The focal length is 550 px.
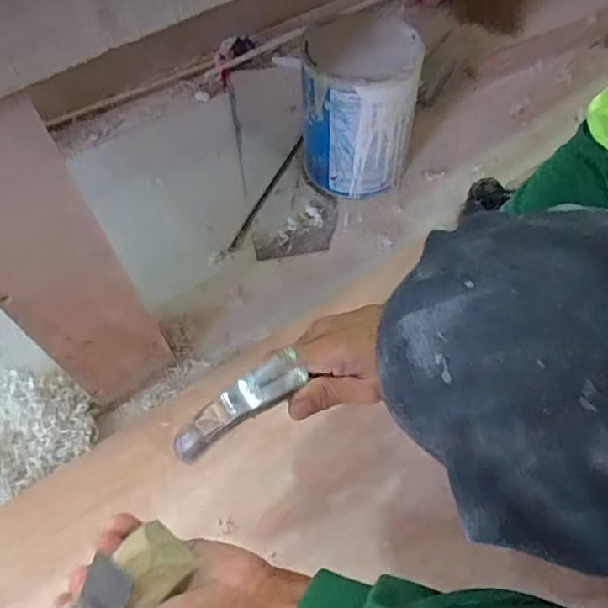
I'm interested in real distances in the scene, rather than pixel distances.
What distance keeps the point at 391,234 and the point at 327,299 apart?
0.146 metres

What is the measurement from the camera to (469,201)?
2.657 ft

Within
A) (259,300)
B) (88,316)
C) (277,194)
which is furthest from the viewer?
(277,194)

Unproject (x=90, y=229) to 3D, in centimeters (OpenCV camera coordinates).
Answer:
(-17.3, -6.0, 45.8)

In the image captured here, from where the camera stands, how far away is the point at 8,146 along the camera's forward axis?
14.65 inches

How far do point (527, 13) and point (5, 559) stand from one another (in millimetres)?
1458

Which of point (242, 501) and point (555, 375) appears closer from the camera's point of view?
point (555, 375)

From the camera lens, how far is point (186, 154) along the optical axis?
0.913 m

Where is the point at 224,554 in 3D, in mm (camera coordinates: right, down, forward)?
(-55, 173, 381)

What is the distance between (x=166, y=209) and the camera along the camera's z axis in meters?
0.884

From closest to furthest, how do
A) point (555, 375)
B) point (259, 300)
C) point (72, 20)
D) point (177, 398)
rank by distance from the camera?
point (555, 375) < point (72, 20) < point (177, 398) < point (259, 300)

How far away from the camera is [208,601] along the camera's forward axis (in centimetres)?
33.7

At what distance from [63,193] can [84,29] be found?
13.7 centimetres

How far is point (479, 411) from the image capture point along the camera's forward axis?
221 mm

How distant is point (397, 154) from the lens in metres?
0.820

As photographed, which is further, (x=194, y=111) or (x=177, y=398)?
(x=194, y=111)

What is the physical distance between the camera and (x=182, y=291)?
0.776 m

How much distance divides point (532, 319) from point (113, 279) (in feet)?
1.369

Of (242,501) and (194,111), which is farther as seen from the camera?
(194,111)

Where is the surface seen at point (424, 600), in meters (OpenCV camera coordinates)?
(0.073, 0.181, 0.330)

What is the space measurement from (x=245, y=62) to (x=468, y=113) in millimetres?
424

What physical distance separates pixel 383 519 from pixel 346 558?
5.7cm

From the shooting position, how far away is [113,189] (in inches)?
32.96
